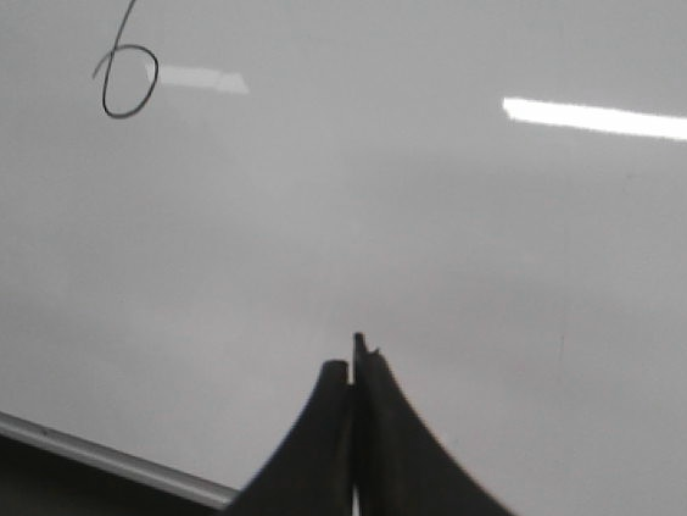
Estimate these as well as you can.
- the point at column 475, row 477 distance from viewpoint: 355mm
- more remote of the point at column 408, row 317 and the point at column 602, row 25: the point at column 408, row 317
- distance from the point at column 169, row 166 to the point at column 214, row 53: 79mm
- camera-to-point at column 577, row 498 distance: 338mm
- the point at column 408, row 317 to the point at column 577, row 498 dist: 134mm
